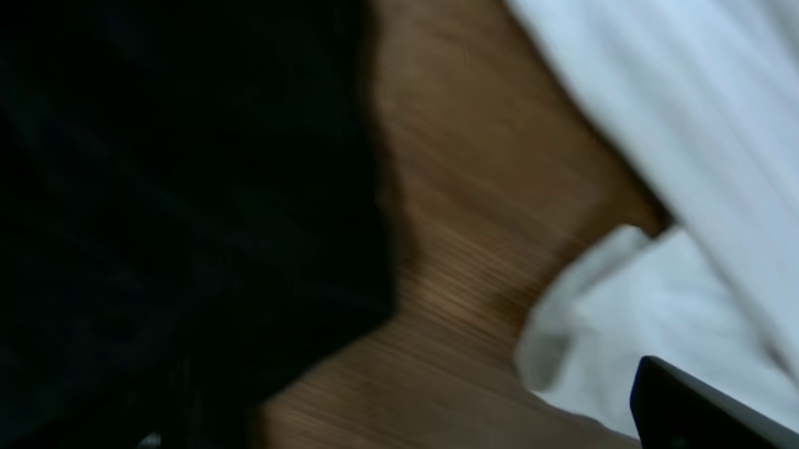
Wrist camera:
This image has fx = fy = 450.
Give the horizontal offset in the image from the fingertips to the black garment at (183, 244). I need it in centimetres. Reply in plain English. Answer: Looks like 8.9 centimeters to the left.
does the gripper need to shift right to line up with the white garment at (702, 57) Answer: Yep.
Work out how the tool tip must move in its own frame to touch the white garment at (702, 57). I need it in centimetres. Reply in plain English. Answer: Shift 10.7 centimeters to the right, 5.3 centimeters up and 10.7 centimeters forward.
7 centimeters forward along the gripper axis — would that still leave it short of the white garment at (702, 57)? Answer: Yep.
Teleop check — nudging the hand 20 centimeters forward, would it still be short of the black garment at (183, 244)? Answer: Nope.
